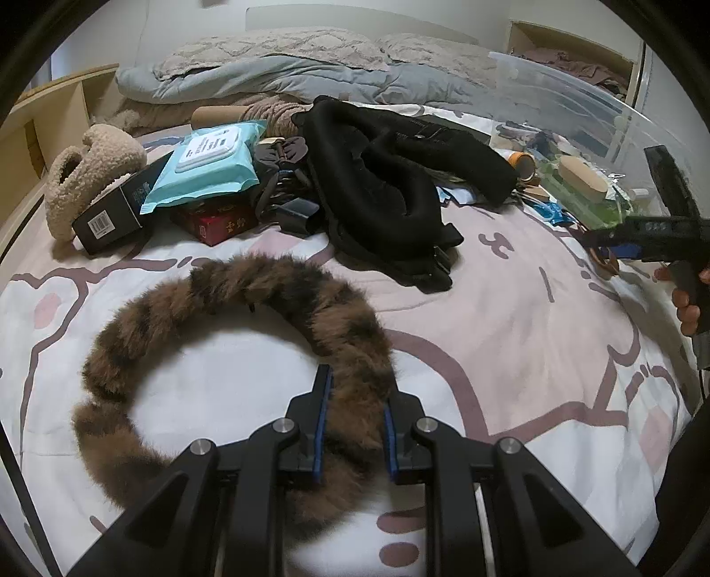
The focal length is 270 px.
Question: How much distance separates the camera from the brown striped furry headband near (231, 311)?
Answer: 14.0 cm.

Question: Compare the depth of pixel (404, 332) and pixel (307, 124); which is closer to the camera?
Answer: Pixel (404, 332).

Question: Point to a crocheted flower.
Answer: No crocheted flower in view, so I can't say.

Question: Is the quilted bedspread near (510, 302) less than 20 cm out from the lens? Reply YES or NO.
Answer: YES.

